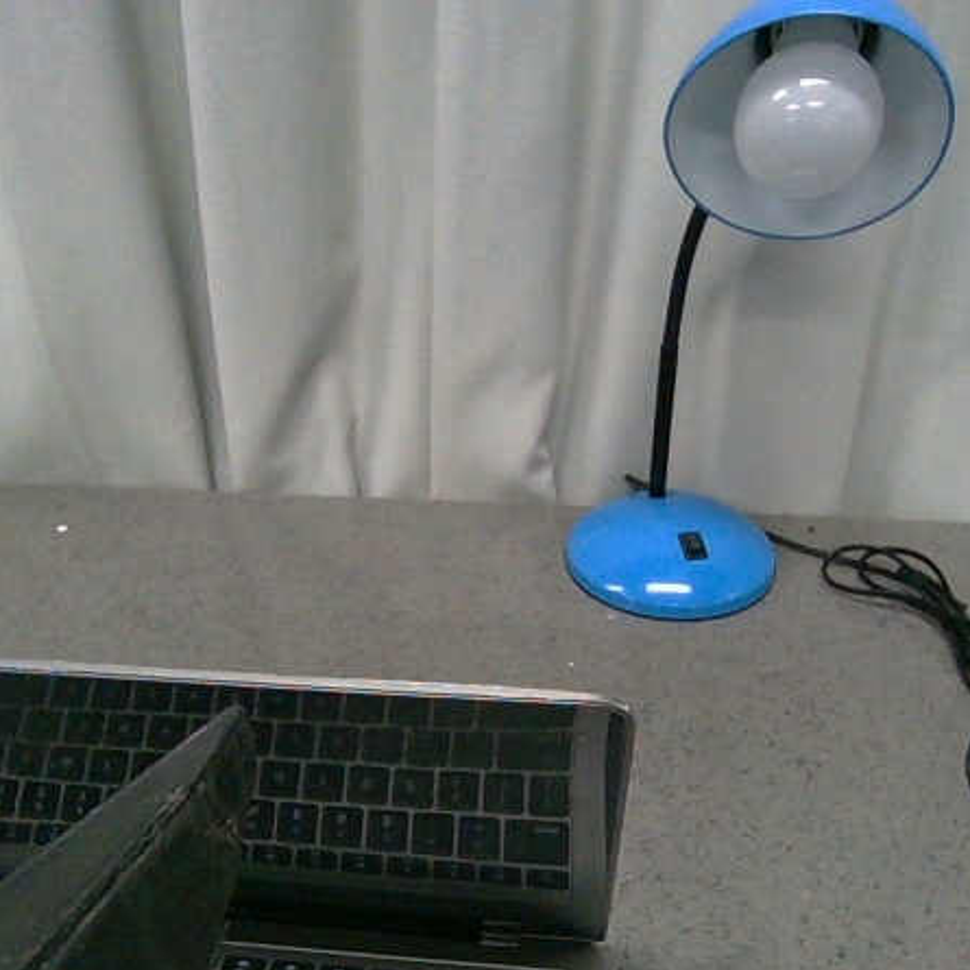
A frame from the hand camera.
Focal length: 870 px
Prompt: Please say distance from gripper finger tip until the blue desk lamp.
a) 327 mm
b) 664 mm
c) 161 mm
Response: a) 327 mm

